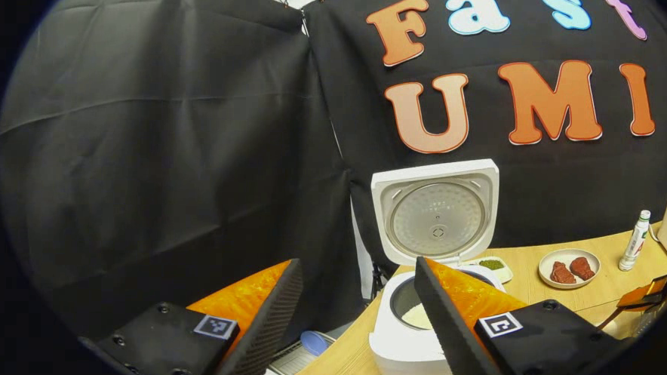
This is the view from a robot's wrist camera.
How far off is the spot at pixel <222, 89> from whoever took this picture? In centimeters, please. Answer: Measured from the camera, the spot at pixel <222, 89> is 64.4 centimeters away.
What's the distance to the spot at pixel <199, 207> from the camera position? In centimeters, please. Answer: The spot at pixel <199, 207> lies at roughly 56.6 centimeters from the camera.
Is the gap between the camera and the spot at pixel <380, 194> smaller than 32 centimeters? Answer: no
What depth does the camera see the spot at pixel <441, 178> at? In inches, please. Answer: The spot at pixel <441, 178> appears at a camera distance of 15.5 inches.
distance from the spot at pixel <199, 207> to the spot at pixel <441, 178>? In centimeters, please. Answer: In the real scene, the spot at pixel <199, 207> and the spot at pixel <441, 178> are separated by 57.7 centimeters, point to point.
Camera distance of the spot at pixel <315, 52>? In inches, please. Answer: The camera sees the spot at pixel <315, 52> at a depth of 41.1 inches.
